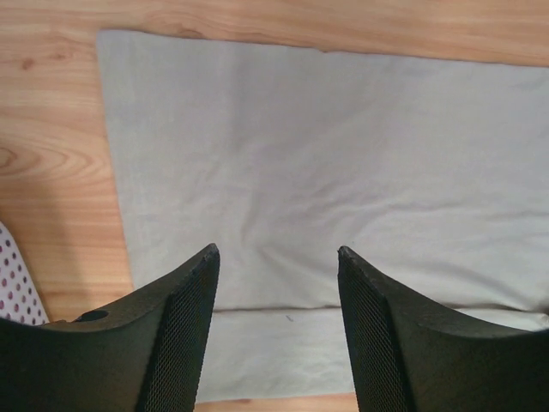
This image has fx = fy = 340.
Let me know the depth of point column 102, row 206.
(A) 57.3 cm
(B) 26.5 cm
(C) 12.3 cm
(D) 5.7 cm
Answer: (B) 26.5 cm
Compare the depth of point column 258, row 99 and point column 103, row 286; which is closer to the camera?
(A) point column 258, row 99
(B) point column 103, row 286
Answer: (A) point column 258, row 99
Compare point column 268, row 150 with point column 438, row 247: which one is closer to the camera?
(A) point column 438, row 247
(B) point column 268, row 150
Answer: (B) point column 268, row 150
Is distance camera to point column 461, row 98 smaller than 14 cm?
(A) Yes
(B) No
Answer: (B) No
Straight-line distance, point column 102, row 206 to point column 268, row 150?
(A) 47.1 cm
(B) 14.0 cm
(C) 25.7 cm
(D) 7.6 cm
Answer: (B) 14.0 cm
Depth reading at point column 506, row 178?
(A) 28.8 cm
(B) 13.1 cm
Answer: (A) 28.8 cm
Estimate the true distance between point column 461, row 98 and point column 103, row 286.
(A) 70.7 cm
(B) 33.7 cm
(C) 16.0 cm
Answer: (B) 33.7 cm
